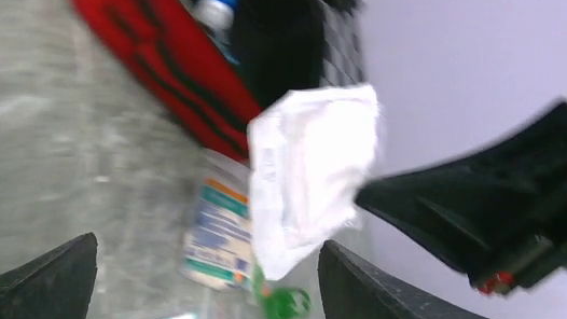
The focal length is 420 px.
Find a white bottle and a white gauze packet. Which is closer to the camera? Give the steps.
White bottle: at (216, 9), depth ≈ 42.1 cm
White gauze packet: at (314, 141), depth ≈ 22.4 cm
Compare the depths: 22.4 < 42.1
Closer to the camera: white gauze packet
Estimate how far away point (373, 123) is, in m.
0.247
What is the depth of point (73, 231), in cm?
30.3
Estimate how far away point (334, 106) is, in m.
0.230
